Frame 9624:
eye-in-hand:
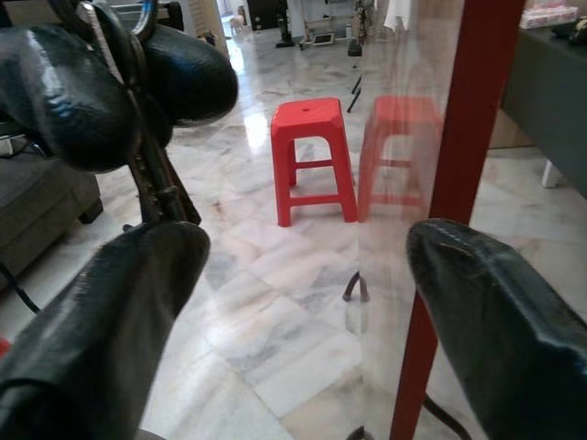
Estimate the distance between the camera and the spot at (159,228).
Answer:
0.081 m
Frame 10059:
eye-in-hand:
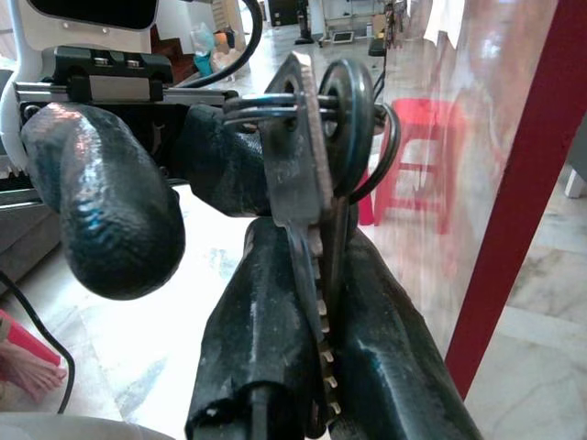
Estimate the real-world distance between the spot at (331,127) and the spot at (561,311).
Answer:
1.186 m
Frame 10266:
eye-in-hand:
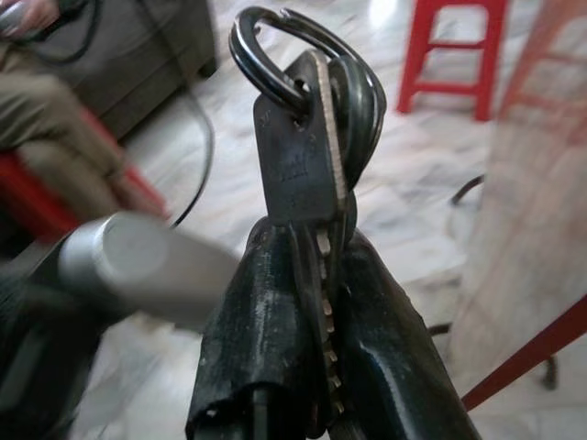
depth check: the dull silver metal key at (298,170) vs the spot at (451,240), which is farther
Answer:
The spot at (451,240)
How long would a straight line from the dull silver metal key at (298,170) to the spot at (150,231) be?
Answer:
0.278 m
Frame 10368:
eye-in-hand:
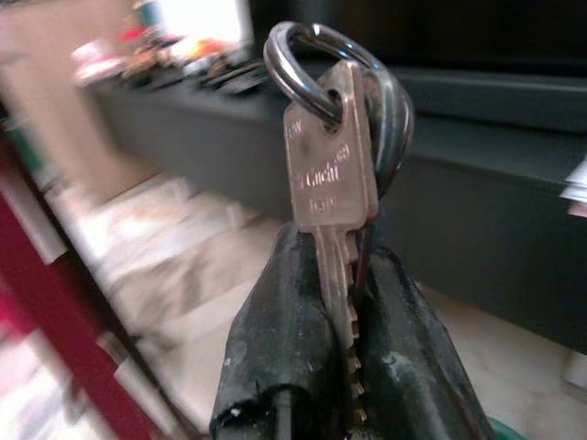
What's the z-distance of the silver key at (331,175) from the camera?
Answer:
0.067 m
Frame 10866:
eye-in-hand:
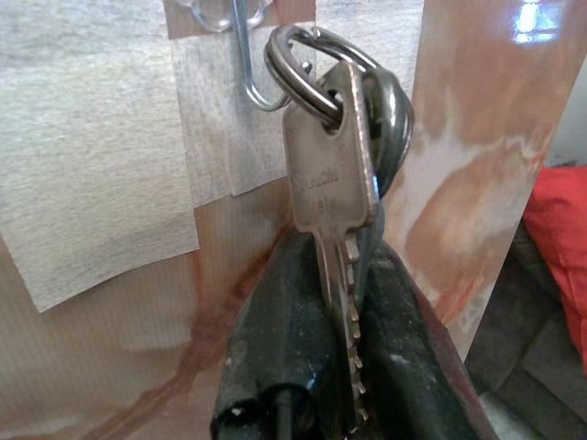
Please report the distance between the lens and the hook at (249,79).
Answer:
0.077 m
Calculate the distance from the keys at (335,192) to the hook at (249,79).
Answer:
0.030 m
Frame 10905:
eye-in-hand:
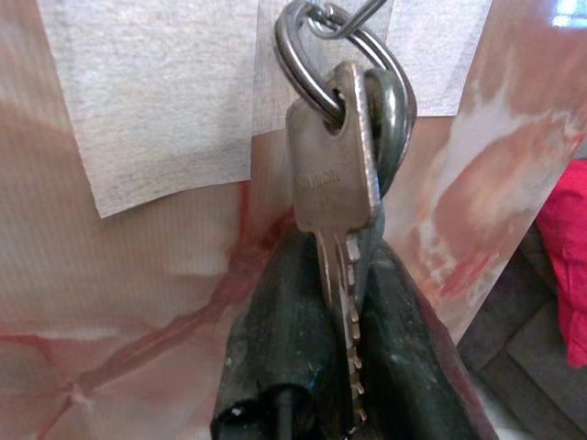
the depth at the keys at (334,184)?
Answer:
0.070 m
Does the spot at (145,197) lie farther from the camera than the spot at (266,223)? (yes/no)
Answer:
No
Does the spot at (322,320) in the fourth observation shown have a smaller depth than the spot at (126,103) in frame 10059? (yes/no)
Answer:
Yes
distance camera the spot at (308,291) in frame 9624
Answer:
1.218 m
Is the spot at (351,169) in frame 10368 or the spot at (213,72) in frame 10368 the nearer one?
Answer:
The spot at (351,169) in frame 10368
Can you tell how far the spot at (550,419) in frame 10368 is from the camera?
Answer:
0.781 m
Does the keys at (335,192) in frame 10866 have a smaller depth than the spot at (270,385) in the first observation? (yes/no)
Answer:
Yes
